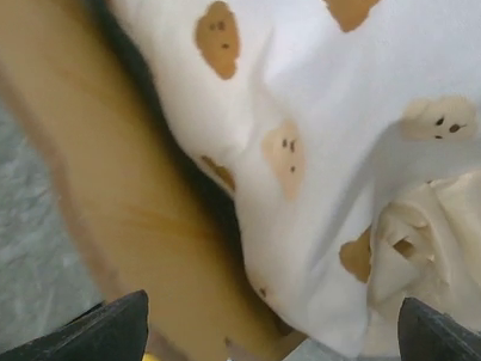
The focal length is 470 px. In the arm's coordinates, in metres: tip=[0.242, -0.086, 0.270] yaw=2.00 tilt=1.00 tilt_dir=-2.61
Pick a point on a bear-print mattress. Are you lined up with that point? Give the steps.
Bear-print mattress: pixel (389, 112)
Going straight down, the gripper lands at: (308, 302)
Offset right in the picture ~ 0.040 m
Offset up in the picture ~ 0.077 m
Picture right, in the arm's axes = (cos(yaw), sin(yaw)) = (cos(2.00), sin(2.00)) = (-0.416, 0.909)
Picture up, in the arm's axes = (-sin(yaw), cos(yaw)) = (-0.909, -0.416)
Move = offset right * picture right + offset up * picture up = 0.040 * (-0.416, 0.909) + 0.077 * (-0.909, -0.416) = (-0.087, 0.004) m
Target = tip + move = (0.242, -0.086) + (-0.087, 0.004) = (0.155, -0.082) m
Length of the move = sqrt((-0.087)**2 + 0.004**2) = 0.087 m
Lined up (within 0.02 m)? 0.087 >= 0.02, so no
